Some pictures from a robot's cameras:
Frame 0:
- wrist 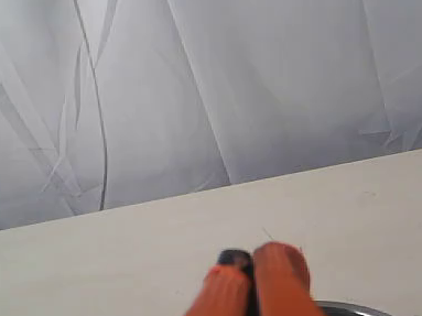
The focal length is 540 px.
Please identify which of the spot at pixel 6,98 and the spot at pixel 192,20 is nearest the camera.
spot at pixel 192,20

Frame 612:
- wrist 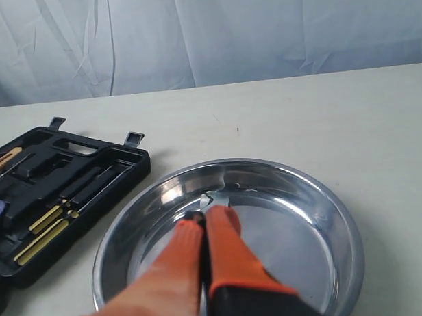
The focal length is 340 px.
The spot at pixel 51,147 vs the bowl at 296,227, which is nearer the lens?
bowl at 296,227

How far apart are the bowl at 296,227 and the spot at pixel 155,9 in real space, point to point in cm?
53.6

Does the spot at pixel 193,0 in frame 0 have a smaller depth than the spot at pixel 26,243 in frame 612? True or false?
False.

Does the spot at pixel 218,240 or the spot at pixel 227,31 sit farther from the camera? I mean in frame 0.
spot at pixel 227,31

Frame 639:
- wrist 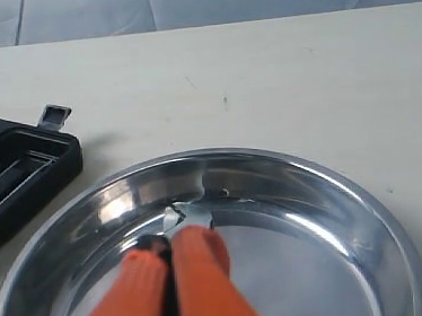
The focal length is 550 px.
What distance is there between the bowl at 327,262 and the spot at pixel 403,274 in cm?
6.1

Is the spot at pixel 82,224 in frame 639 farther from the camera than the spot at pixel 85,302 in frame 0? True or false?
False.

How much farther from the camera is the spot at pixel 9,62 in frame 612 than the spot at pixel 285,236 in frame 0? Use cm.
22.1

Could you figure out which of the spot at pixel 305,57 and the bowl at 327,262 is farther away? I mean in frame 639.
spot at pixel 305,57

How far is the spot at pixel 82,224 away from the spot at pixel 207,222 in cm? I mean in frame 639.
8.4

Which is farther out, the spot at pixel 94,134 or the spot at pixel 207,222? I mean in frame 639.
spot at pixel 94,134

